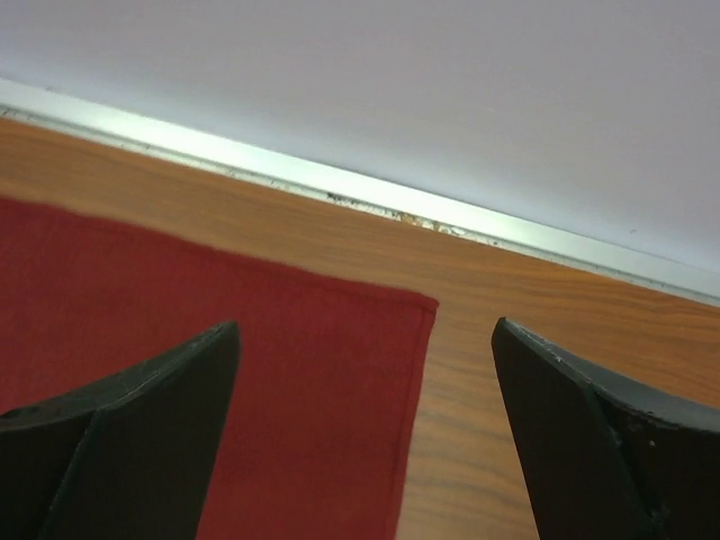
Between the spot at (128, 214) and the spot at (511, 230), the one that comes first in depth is the spot at (128, 214).
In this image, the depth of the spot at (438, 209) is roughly 33.4 cm.
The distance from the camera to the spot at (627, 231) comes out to 34.0 cm.
